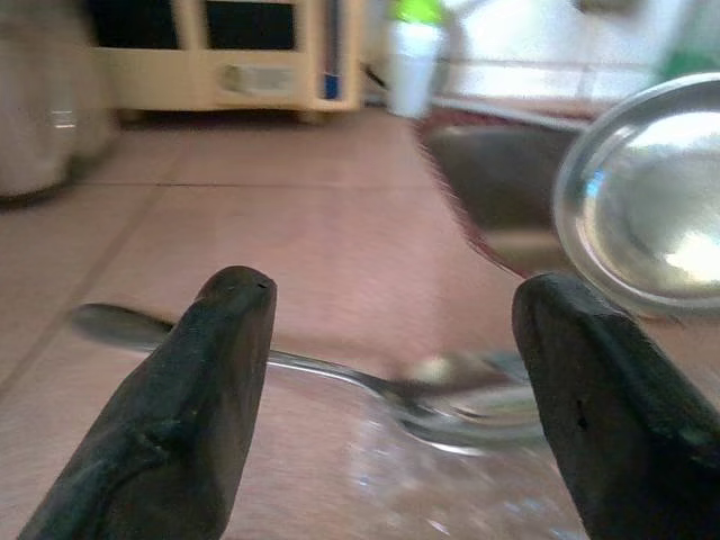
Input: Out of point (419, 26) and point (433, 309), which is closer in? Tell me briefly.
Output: Point (433, 309), by the look of it.
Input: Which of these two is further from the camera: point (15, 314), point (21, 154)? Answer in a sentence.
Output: Point (21, 154) is the farther one.
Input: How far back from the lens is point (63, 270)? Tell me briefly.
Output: Around 21.0 cm.
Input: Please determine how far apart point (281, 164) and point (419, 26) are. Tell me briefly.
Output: Best guess: 18.7 cm.
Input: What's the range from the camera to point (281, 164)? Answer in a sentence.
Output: That's 32.6 cm.
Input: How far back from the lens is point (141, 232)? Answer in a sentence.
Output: I'd say 24.2 cm.
